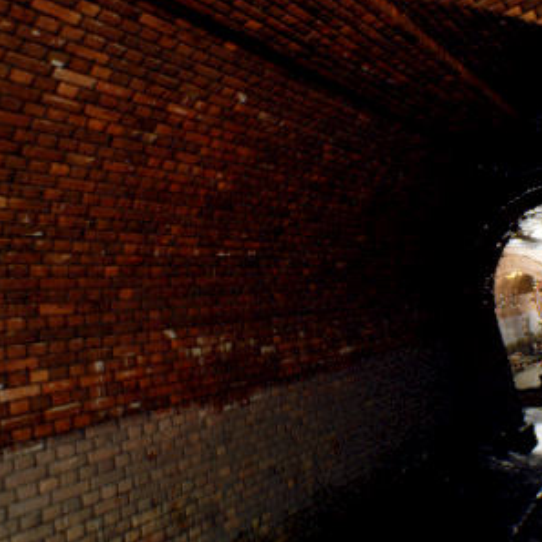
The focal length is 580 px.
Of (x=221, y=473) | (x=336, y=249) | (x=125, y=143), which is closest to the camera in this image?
(x=125, y=143)

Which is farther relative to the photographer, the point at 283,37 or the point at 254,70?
the point at 254,70

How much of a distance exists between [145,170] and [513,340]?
1162 inches

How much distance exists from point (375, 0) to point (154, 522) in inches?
166

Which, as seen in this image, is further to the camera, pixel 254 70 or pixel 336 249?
pixel 336 249

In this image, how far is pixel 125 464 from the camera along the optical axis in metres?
4.63

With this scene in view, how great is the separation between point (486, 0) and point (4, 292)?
3938 millimetres

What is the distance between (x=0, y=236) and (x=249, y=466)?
10.4 ft

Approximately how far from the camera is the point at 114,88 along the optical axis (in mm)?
3969

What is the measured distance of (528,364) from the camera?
27.4 m

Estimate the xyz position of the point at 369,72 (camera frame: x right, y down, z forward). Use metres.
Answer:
(0.83, -1.68, 4.83)

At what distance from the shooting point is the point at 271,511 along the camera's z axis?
5.80m

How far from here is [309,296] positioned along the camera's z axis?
277 inches

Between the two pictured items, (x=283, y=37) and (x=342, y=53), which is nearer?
(x=283, y=37)

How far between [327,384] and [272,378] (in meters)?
1.06

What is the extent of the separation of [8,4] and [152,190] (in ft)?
6.13

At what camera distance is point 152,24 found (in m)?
3.70

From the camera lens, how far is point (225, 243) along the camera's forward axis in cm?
572

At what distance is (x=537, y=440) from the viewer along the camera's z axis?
10.4 meters

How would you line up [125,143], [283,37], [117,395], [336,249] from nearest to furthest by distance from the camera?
[283,37], [125,143], [117,395], [336,249]

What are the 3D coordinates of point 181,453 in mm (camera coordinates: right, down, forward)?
(-759, 1553, 5092)

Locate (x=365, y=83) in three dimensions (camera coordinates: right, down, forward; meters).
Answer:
(0.83, -1.65, 5.02)

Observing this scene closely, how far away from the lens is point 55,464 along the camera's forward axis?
4.19 m
